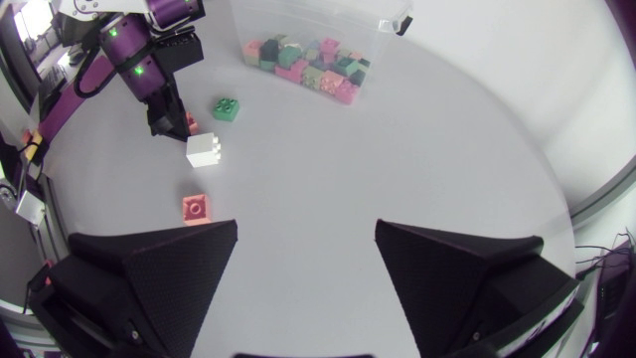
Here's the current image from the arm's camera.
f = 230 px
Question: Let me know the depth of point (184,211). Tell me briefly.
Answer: About 0.239 m from the camera.

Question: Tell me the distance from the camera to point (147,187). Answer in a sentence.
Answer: Point (147,187) sits about 0.268 m away.

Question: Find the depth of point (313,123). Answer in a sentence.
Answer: The camera is 0.344 m from point (313,123).

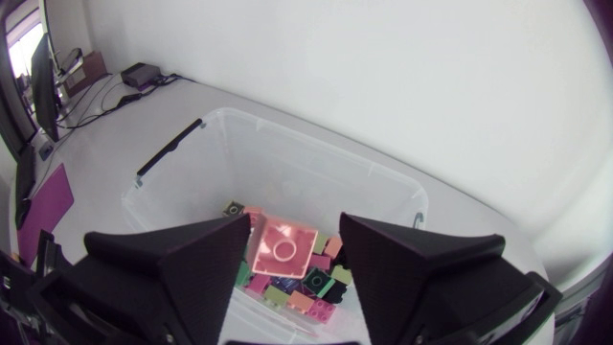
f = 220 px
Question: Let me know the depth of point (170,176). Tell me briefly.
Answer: About 0.230 m from the camera.

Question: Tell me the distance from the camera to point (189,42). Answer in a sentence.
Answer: Point (189,42) sits about 0.589 m away.

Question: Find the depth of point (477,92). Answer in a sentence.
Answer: The camera is 0.292 m from point (477,92).

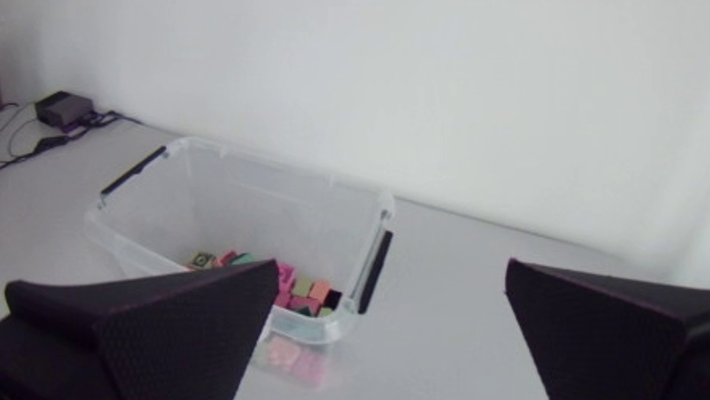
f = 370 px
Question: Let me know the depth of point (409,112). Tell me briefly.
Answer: About 0.590 m from the camera.

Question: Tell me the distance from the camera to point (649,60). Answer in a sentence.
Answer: Point (649,60) sits about 0.392 m away.

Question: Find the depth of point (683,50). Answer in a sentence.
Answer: The camera is 0.356 m from point (683,50).

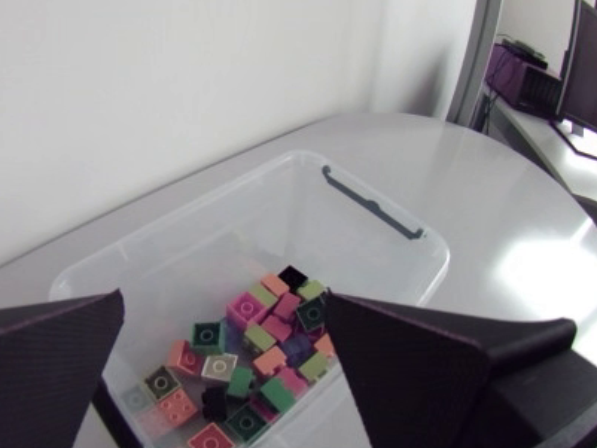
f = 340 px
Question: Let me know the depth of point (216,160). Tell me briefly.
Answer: About 0.618 m from the camera.

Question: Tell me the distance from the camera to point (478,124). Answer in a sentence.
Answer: Point (478,124) sits about 1.366 m away.

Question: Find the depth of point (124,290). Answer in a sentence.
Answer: The camera is 0.245 m from point (124,290).

